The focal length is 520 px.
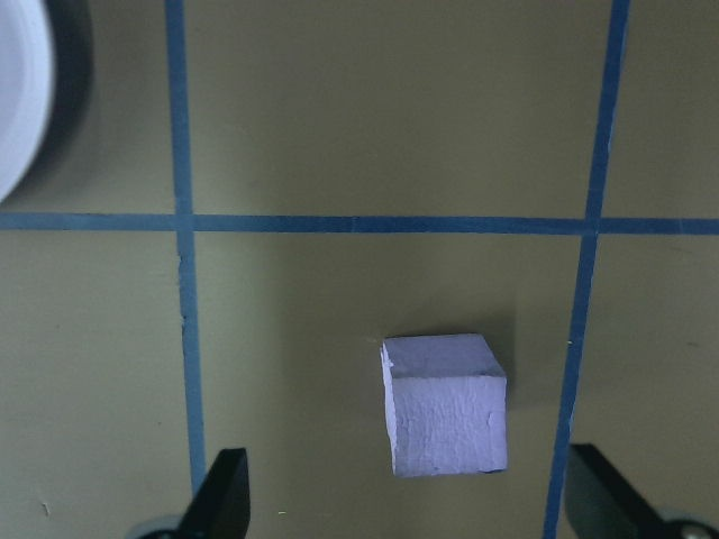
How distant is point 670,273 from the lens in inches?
12.50

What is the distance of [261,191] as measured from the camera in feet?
0.974

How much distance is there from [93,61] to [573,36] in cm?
26.0

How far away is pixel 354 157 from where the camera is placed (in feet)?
0.966

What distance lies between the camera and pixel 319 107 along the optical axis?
0.943 ft

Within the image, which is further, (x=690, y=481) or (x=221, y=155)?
(x=690, y=481)

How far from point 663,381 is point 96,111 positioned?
378mm

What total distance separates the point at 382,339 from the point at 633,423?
0.580ft

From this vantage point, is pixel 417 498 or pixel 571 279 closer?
pixel 571 279

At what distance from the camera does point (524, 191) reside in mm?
302

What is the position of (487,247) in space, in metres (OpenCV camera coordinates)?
(0.072, -0.011, 0.310)

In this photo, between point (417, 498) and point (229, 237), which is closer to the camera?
point (229, 237)

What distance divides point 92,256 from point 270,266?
10.3 cm

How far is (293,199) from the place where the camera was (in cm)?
29.9

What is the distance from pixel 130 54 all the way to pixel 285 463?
26.0cm

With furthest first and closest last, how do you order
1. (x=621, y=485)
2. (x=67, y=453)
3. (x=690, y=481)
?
(x=690, y=481) > (x=67, y=453) > (x=621, y=485)

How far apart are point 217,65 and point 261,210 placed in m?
0.081

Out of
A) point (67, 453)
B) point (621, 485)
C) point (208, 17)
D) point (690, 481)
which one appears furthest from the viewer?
point (690, 481)

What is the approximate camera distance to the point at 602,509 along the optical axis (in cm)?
12.2

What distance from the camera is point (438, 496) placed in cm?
34.9

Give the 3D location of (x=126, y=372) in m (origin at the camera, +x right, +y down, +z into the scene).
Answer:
(-0.147, 0.065, 0.320)

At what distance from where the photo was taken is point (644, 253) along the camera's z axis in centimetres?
31.4

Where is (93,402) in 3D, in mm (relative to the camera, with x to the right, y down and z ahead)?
(-170, 85, 324)
